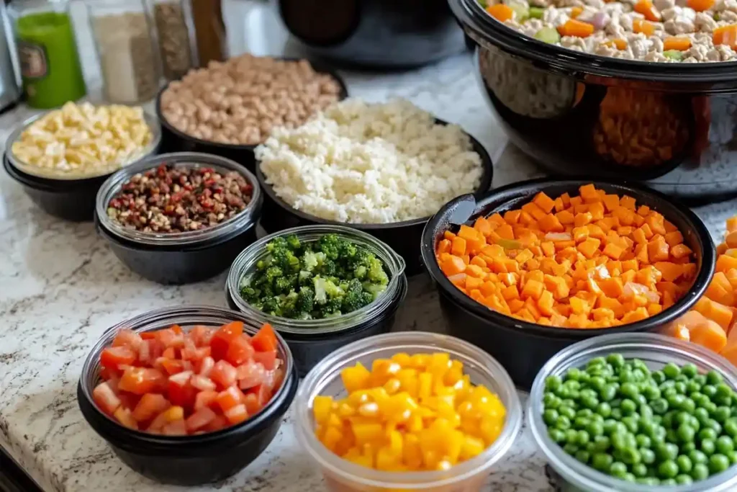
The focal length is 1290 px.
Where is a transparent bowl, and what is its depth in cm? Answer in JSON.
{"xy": [193, 447], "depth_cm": 69.8}
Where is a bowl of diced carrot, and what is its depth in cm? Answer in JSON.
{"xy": [563, 265], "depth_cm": 80.5}
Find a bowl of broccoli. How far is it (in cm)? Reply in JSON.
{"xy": [318, 287], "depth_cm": 79.7}
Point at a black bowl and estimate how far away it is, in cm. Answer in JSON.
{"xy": [532, 336], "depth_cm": 74.5}
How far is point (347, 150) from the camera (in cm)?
91.4
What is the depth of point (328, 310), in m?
0.788
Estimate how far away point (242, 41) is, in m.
1.204
